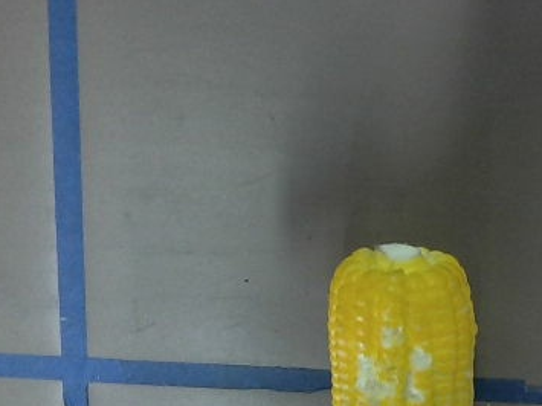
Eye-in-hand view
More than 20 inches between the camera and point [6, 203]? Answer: no
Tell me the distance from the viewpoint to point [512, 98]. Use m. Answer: about 0.247 meters
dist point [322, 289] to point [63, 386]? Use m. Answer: about 0.109 meters
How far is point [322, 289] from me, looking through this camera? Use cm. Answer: about 26.9 centimeters
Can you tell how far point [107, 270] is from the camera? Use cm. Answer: about 27.5 centimeters
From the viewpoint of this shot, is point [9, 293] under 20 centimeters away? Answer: no
